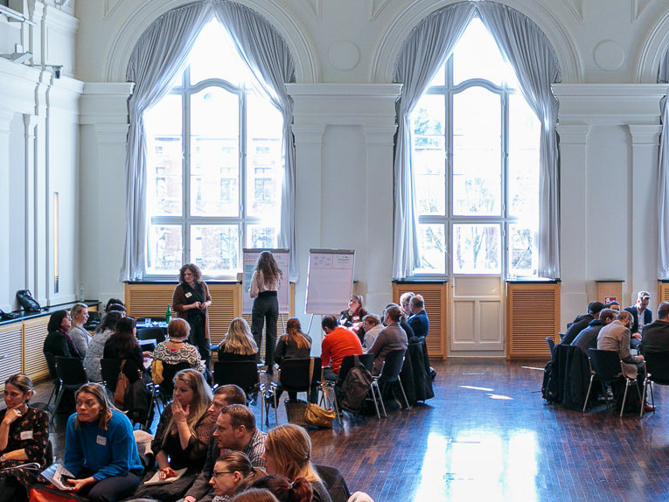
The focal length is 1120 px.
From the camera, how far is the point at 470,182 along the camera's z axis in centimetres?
1567

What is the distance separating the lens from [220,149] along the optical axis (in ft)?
52.7

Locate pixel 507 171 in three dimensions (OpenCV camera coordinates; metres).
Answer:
(2.43, -1.11, 15.58)

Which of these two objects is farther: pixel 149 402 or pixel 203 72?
pixel 203 72

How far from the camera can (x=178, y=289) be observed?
12841mm

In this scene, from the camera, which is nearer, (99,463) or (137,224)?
(99,463)

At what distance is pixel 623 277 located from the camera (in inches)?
591

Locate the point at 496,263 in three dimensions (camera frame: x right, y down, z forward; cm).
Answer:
(228, 18, 1567)

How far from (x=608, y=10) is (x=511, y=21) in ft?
4.40

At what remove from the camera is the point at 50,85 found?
15.1 meters

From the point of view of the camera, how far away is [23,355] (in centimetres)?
1335

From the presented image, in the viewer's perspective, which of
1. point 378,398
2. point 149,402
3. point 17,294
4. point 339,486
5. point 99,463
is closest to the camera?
point 339,486

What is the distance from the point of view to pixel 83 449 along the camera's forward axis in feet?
22.3

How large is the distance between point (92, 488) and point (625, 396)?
648 centimetres

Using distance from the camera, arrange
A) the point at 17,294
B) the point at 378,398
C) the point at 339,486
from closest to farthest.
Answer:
the point at 339,486
the point at 378,398
the point at 17,294

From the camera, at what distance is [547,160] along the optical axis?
15.3 metres

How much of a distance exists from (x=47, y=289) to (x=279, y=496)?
11.4 m

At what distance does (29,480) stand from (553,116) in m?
10.2

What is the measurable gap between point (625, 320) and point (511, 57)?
5140mm

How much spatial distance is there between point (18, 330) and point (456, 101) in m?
6.48

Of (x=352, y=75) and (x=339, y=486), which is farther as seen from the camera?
(x=352, y=75)

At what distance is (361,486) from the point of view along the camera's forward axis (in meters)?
8.60

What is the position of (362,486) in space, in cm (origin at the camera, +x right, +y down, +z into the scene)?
(23, 177, 859)
